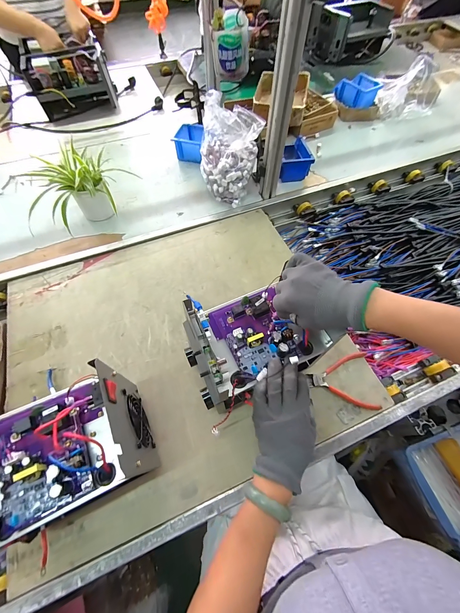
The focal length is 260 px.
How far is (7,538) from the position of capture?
30.6 cm

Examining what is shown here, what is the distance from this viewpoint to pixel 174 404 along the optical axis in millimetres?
498

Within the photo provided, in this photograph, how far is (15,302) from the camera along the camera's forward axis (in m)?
0.601

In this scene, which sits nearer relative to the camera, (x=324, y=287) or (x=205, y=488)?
(x=324, y=287)

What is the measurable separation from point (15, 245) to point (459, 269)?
3.889 feet

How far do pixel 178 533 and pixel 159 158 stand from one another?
100.6cm

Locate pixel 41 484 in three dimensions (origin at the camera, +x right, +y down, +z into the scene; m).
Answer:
(-0.233, 0.219, 0.315)

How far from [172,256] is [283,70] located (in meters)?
0.458

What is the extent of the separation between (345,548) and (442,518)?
201mm

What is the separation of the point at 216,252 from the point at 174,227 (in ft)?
0.498

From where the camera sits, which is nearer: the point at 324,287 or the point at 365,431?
the point at 324,287

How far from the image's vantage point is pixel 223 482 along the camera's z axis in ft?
1.441

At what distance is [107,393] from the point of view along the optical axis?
0.330 meters

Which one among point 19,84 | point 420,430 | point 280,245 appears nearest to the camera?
point 420,430

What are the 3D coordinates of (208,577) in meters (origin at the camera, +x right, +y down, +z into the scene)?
(-0.026, 0.319, 0.301)

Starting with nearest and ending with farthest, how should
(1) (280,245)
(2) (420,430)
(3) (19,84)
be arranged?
(2) (420,430), (1) (280,245), (3) (19,84)

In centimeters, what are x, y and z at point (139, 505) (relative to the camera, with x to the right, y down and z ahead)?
(-15.3, 33.6, 43.2)

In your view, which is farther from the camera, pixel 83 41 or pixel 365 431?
pixel 83 41

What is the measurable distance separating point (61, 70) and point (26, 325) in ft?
3.160

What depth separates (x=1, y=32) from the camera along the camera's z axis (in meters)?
1.013

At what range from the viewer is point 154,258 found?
2.197 ft

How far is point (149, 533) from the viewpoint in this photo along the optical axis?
1.330 feet

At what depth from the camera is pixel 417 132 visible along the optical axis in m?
1.008
